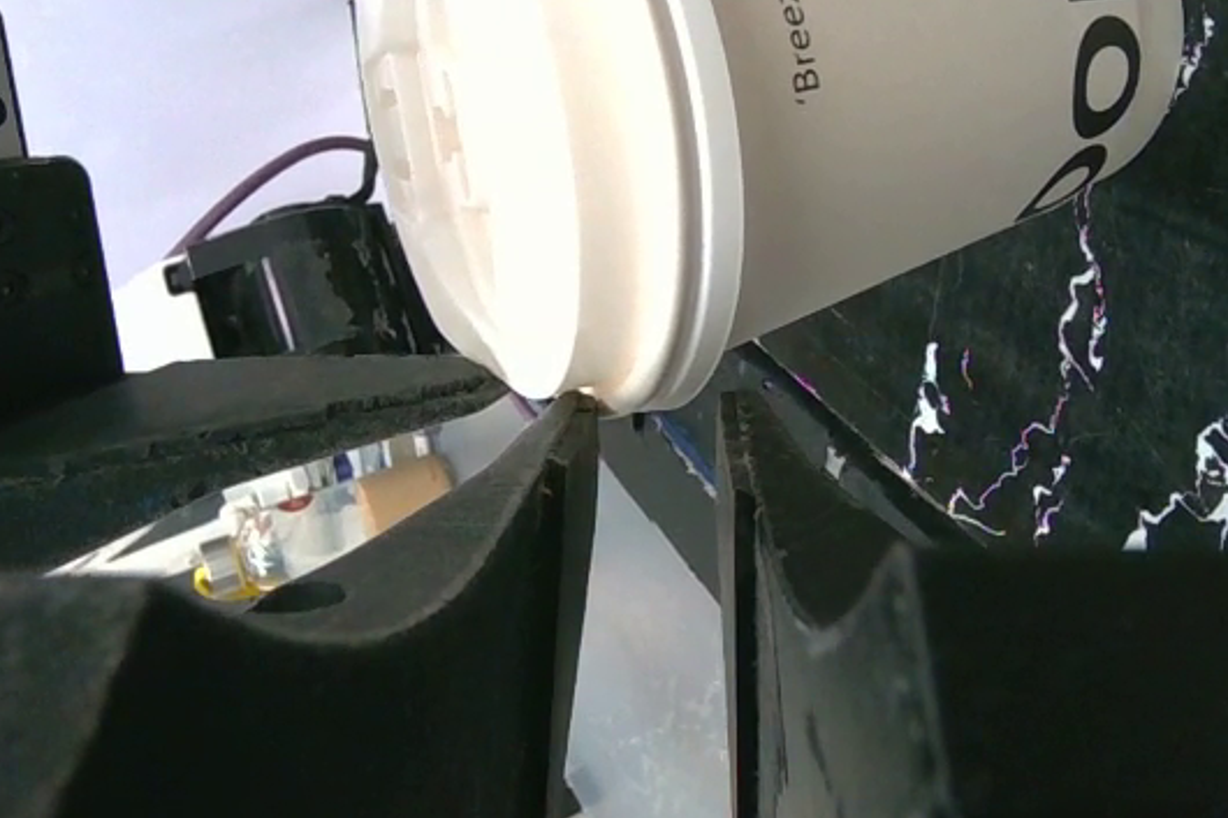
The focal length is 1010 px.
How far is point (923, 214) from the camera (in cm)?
14.1
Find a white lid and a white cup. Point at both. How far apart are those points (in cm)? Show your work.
White lid: pixel (536, 26), depth ≈ 11.3 cm
White cup: pixel (756, 61), depth ≈ 11.7 cm
Gap in the image plane ≈ 2.5 cm
Depth gap = 11.7 − 11.3 = 0.4 cm
Total distance = √(gap in the image plane² + depth gap²) = √(2.5² + 0.4²) = 2.5 cm
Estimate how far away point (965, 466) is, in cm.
25.3
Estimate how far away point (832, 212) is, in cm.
12.8
